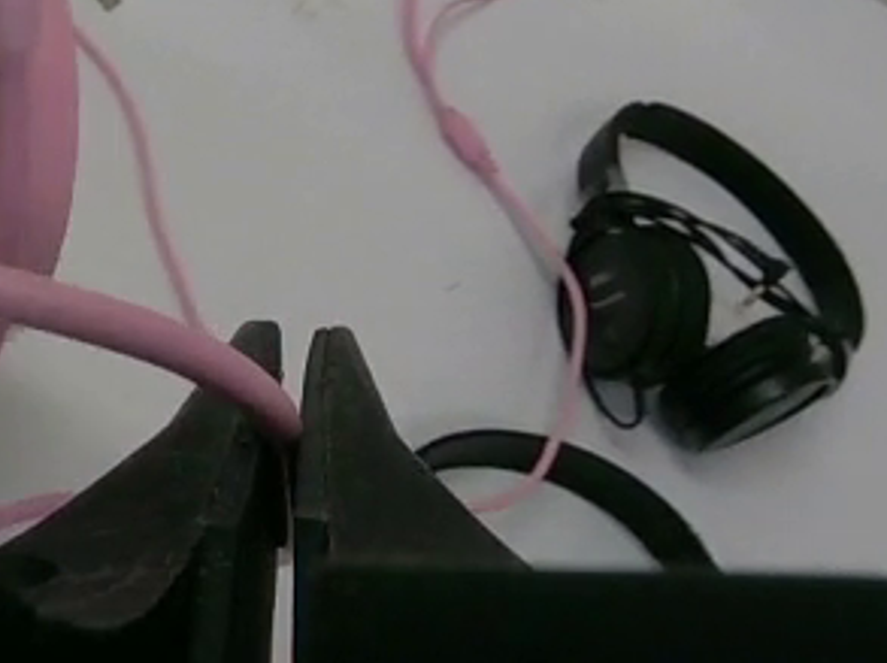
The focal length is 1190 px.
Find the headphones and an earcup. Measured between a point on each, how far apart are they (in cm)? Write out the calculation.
Headphones: at (640, 252), depth ≈ 49.0 cm
Earcup: at (770, 373), depth ≈ 47.7 cm
Offset in the image plane ≈ 6.9 cm
Depth offset = 49.0 - 47.7 = 1.3 cm
Distance = √(offset in the image plane² + depth offset²) = √(6.9² + 1.3²) = 7.0 cm
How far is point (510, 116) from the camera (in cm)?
57.7
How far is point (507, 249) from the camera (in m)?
0.538
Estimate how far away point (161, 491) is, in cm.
9.1
